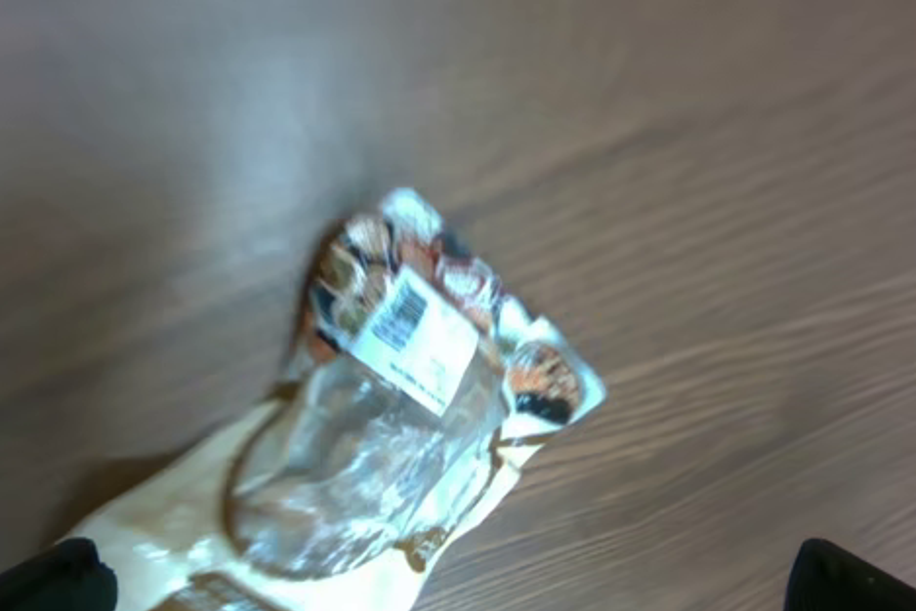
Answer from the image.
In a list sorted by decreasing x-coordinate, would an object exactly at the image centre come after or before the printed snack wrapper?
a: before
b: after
a

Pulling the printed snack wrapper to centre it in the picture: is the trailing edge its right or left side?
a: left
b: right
a

